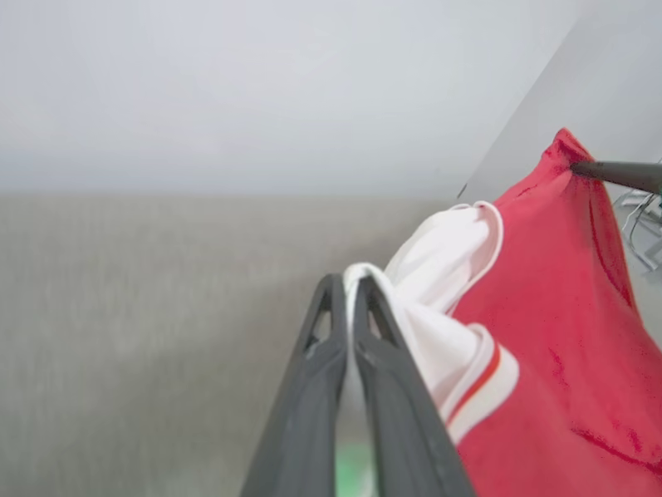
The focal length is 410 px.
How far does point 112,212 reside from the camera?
1.000ft

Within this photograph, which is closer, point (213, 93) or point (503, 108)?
point (213, 93)

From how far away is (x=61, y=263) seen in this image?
10.34 inches

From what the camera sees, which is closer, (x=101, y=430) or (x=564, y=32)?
(x=101, y=430)

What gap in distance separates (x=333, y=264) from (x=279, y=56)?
0.772 ft

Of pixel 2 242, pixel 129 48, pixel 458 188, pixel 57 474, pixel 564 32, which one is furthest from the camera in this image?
pixel 458 188

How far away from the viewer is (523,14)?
0.504 meters

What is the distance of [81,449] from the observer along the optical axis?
195 mm

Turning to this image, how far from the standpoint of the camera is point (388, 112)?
0.529 meters

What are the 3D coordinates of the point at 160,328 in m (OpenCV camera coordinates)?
(-0.101, 0.047, 0.250)

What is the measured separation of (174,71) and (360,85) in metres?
0.209

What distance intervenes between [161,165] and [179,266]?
20.8cm

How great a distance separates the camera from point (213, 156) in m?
0.469

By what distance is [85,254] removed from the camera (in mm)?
271

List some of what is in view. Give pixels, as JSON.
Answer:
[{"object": "white sleeve", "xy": [439, 268]}]

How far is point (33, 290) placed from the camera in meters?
0.244

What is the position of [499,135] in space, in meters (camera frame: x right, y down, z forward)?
(0.280, -0.189, 0.662)

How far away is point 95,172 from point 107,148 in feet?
0.092
